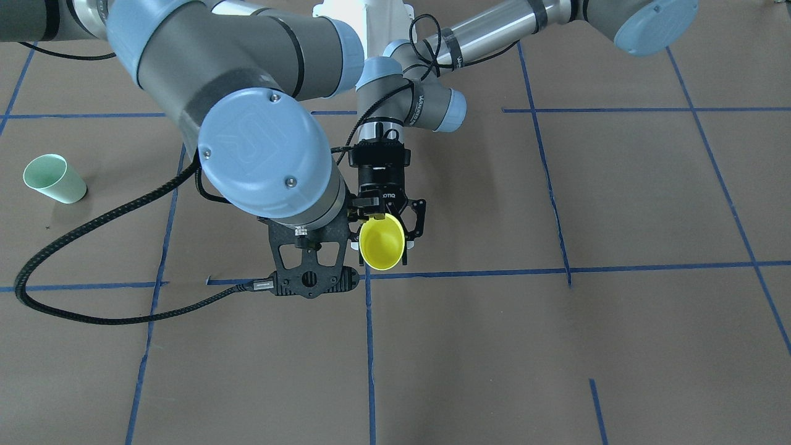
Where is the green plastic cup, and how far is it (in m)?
(52, 174), 0.842 m
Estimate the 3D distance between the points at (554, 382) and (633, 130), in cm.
63.1
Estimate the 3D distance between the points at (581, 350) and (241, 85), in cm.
74.9
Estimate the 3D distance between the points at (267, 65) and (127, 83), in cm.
88.9
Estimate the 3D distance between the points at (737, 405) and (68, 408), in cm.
116.9
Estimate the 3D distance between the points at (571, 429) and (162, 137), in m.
1.01
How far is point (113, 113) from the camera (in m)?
0.97
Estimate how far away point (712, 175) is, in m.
0.97
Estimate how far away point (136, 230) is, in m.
0.85
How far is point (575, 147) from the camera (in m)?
0.98
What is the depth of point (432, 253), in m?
0.86
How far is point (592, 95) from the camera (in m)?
1.05
